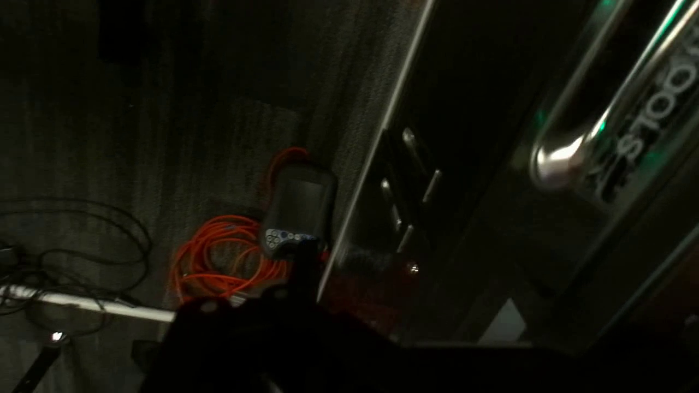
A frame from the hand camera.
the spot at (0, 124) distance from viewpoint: 940 millimetres
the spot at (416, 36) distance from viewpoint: 760 millimetres
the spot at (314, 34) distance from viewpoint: 895 millimetres
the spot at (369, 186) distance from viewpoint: 848 millimetres
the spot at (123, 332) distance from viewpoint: 1309 millimetres
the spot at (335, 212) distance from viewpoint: 1140 millimetres
